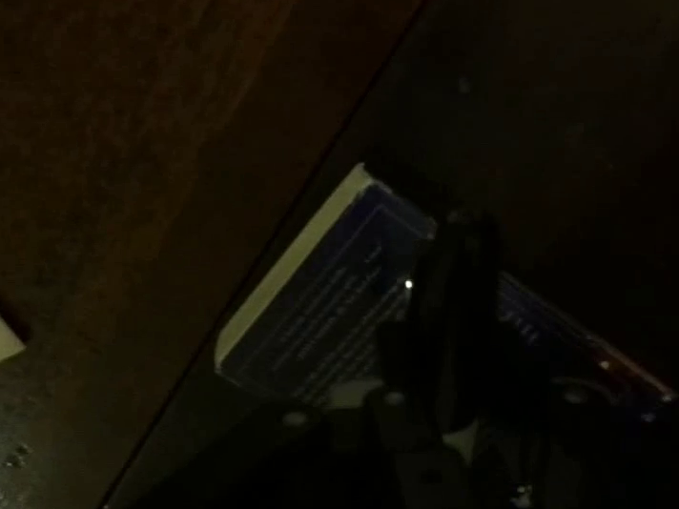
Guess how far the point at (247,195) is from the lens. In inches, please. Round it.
11 inches
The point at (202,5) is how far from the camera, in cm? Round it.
25 centimetres
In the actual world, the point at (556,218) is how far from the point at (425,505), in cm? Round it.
22 centimetres
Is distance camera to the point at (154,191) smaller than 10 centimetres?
Nope
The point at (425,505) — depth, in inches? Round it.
4 inches
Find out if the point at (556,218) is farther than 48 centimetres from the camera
Nope
